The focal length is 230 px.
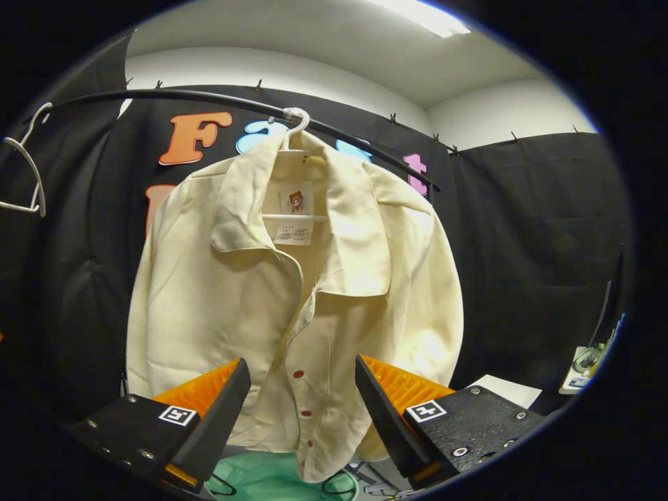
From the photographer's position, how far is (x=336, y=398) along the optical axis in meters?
0.23

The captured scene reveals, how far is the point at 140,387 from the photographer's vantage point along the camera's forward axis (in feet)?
0.53

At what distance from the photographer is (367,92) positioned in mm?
1759

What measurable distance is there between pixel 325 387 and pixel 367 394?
17.0 centimetres

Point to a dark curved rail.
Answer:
(184, 96)

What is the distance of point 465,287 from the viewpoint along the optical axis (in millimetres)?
1258

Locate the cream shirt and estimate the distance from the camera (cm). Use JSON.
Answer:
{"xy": [296, 292], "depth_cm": 26.2}

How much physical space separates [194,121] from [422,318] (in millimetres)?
1085

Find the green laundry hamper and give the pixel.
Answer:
(268, 476)

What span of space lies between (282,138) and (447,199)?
1.35 metres

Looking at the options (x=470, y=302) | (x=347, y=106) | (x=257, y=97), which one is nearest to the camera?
(x=257, y=97)

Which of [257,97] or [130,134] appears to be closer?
[130,134]

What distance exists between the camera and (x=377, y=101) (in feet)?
5.96

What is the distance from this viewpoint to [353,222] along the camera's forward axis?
0.772 feet

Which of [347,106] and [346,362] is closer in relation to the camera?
[346,362]

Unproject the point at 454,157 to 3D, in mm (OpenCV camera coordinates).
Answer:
(965, -804, 1412)

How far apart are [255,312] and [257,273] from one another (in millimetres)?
57

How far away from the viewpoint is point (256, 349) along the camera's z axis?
0.799ft

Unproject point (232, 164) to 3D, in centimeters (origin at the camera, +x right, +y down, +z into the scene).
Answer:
(-12.7, -12.9, 24.8)

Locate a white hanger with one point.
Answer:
(296, 122)

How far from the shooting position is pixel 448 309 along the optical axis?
223 mm
